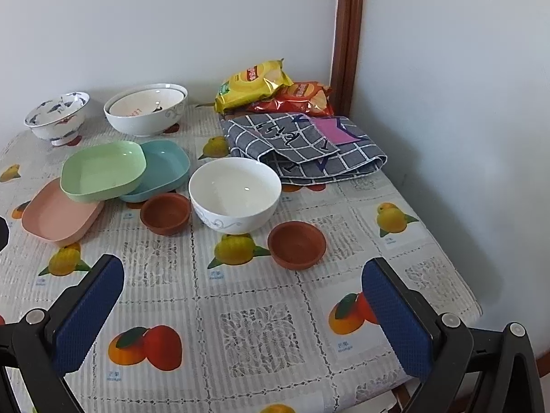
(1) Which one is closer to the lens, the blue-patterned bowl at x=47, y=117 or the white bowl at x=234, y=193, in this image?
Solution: white bowl
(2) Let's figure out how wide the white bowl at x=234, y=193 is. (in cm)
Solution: 12
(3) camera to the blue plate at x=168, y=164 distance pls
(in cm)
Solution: 49
